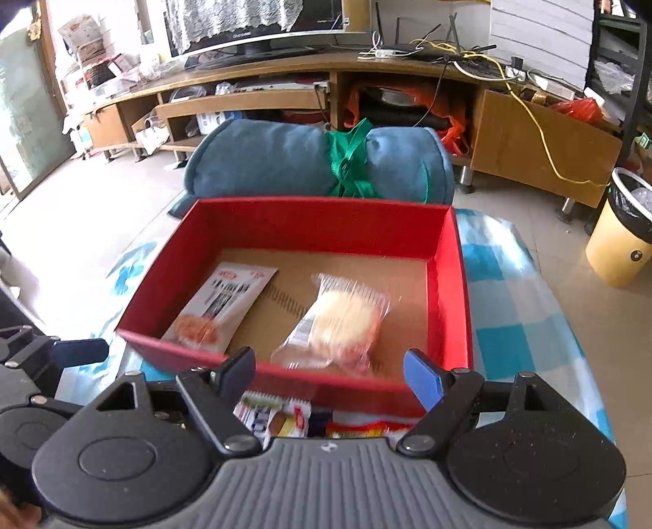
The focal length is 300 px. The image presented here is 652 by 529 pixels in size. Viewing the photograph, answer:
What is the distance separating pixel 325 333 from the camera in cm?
22.5

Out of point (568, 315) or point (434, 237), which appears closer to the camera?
point (434, 237)

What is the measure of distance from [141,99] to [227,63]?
625 millimetres

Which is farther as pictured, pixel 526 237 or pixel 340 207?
pixel 526 237

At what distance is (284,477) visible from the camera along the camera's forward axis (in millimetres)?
46

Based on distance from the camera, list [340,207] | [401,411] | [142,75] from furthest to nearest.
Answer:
[142,75], [340,207], [401,411]

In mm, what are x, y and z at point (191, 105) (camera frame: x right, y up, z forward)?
(-465, 605, 826)

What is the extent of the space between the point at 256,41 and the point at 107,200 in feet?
3.005

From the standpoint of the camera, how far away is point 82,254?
835mm

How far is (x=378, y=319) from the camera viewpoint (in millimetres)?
235

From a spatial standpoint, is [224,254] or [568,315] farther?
[568,315]

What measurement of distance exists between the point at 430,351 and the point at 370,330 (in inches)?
2.53

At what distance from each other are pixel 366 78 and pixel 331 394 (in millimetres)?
849

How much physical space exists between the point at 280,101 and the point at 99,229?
0.825 meters

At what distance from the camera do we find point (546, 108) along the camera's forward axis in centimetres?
49.6

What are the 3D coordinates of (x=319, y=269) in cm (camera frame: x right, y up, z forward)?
(-1.0, 1.5, 32.0)

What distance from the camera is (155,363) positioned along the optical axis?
0.240 metres

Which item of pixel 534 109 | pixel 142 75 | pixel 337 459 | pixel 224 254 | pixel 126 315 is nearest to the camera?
pixel 337 459

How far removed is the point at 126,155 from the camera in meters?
1.348

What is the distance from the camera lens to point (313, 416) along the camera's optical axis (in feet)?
0.729

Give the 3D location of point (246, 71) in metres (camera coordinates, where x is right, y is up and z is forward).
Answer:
(-0.239, 0.620, 0.703)

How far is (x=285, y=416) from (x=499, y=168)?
789 mm

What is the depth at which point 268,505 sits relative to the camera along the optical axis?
0.128 ft
